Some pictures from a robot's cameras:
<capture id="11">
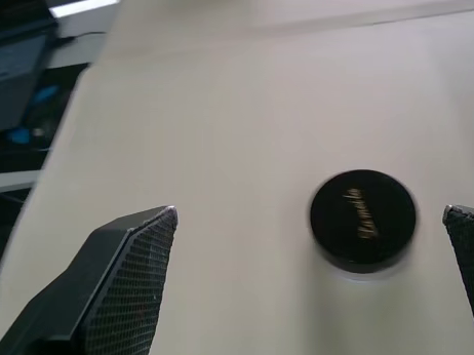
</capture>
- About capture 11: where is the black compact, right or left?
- Right
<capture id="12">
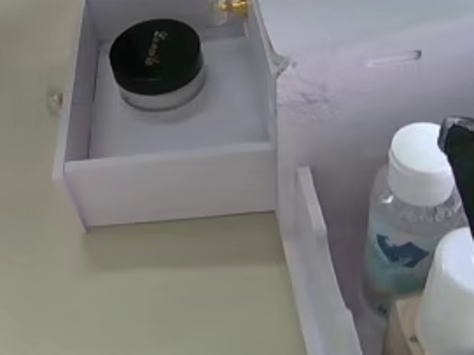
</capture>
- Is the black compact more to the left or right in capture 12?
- Left
